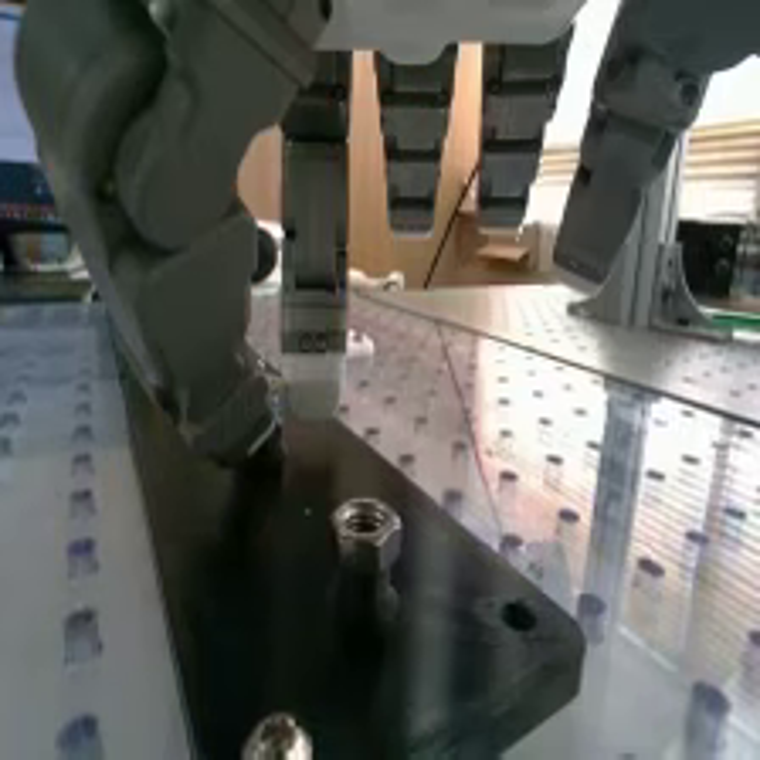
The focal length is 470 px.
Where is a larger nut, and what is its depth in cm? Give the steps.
Position in the image: (378, 541)
Opposite edges: (337, 536), (398, 536)
Apparent size = 398 − 337 = 61 px
Real size ≈ 1.1 cm
Depth = focal length × real size / apparent size = 470 × 1.1 / 61 = 8.5 cm
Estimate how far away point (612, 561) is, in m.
0.121
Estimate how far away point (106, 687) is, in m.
0.082
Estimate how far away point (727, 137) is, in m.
2.101
